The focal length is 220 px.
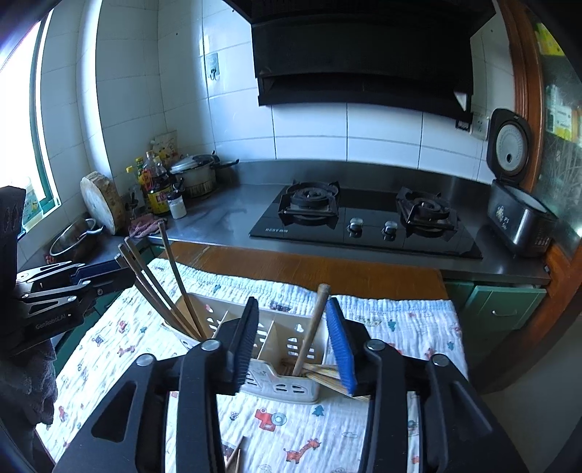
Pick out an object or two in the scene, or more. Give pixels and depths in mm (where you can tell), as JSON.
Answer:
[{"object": "wooden handle", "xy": [312, 329]}, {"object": "caddy", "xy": [280, 386], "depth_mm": 233}]

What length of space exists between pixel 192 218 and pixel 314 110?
672 millimetres

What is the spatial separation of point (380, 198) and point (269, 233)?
1.594 feet

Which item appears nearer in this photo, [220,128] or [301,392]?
[301,392]

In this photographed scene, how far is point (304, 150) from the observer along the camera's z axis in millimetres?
936

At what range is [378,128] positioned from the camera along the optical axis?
0.79 meters

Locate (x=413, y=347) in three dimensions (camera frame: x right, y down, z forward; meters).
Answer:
(0.212, 0.172, 0.316)

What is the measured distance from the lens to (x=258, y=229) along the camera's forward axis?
27.56 inches

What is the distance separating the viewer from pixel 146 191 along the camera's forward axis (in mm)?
846

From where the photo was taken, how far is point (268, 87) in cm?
75.3

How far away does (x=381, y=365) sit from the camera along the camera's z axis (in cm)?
6.8

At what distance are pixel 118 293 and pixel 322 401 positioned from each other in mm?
752

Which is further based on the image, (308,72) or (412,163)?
(412,163)

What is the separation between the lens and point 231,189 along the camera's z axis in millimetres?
1038

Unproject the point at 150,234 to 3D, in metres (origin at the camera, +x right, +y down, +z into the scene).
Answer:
(-0.534, -0.053, 0.739)

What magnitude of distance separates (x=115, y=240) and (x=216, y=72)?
89.0cm

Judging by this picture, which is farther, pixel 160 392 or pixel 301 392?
pixel 301 392

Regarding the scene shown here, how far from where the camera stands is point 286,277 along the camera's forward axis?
499mm
